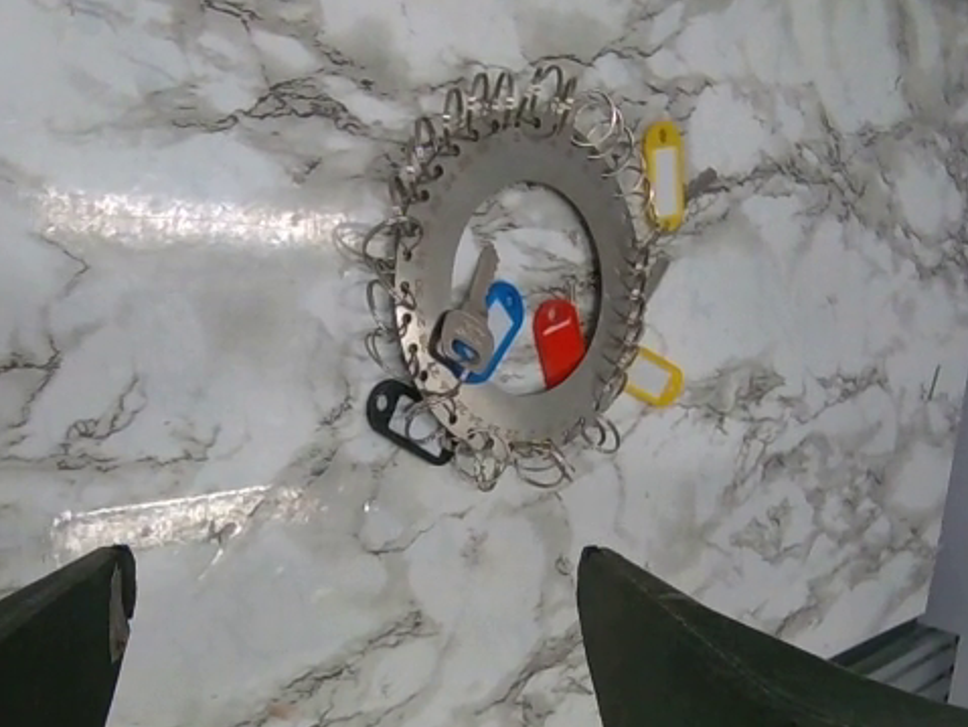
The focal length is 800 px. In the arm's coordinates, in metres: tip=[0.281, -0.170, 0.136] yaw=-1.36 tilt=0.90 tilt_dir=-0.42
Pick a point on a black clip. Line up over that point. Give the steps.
Black clip: pixel (383, 401)
Where the gripper would land: (127, 469)
Gap right in the picture ~ 0.097 m
Gap up in the picture ~ 0.015 m
Picture right, in the arm's axes = (cos(yaw), sin(yaw)) = (cos(-1.36), sin(-1.36)) = (0.209, -0.978)
Picture up, in the arm's axes = (-sin(yaw), cos(yaw)) = (0.978, 0.209)
Move = gap right * picture right + gap up * picture up = 0.097 * (0.209, -0.978) + 0.015 * (0.978, 0.209) = (0.035, -0.092) m
Target = tip + move = (0.281, -0.170) + (0.035, -0.092) = (0.316, -0.262) m
Distance to move = sqrt(0.035**2 + (-0.092)**2) = 0.098 m
Lined up before moving (within 0.02 m)? 0.098 >= 0.02, so no
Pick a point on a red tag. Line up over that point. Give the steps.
Red tag: pixel (557, 335)
Where the gripper would land: (127, 469)
Gap right in the picture ~ 0.188 m
Gap up in the picture ~ 0.038 m
Picture right, in the arm's axes = (cos(yaw), sin(yaw)) = (cos(-1.36), sin(-1.36)) = (0.209, -0.978)
Picture up, in the arm's axes = (-sin(yaw), cos(yaw)) = (0.978, 0.209)
Move = gap right * picture right + gap up * picture up = 0.188 * (0.209, -0.978) + 0.038 * (0.978, 0.209) = (0.076, -0.176) m
Target = tip + move = (0.281, -0.170) + (0.076, -0.176) = (0.357, -0.346) m
Distance to move = sqrt(0.076**2 + (-0.176)**2) = 0.192 m
Lined up before moving (within 0.02 m)? 0.192 >= 0.02, so no
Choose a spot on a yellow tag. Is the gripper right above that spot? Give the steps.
Yellow tag: pixel (661, 148)
Where the gripper would land: (127, 469)
Gap right in the picture ~ 0.250 m
Gap up in the picture ~ 0.122 m
Picture right, in the arm's axes = (cos(yaw), sin(yaw)) = (cos(-1.36), sin(-1.36)) = (0.209, -0.978)
Picture up, in the arm's axes = (-sin(yaw), cos(yaw)) = (0.978, 0.209)
Move = gap right * picture right + gap up * picture up = 0.250 * (0.209, -0.978) + 0.122 * (0.978, 0.209) = (0.172, -0.219) m
Target = tip + move = (0.281, -0.170) + (0.172, -0.219) = (0.453, -0.389) m
Distance to move = sqrt(0.172**2 + (-0.219)**2) = 0.278 m
Lined up (within 0.02 m)? 0.278 >= 0.02, so no
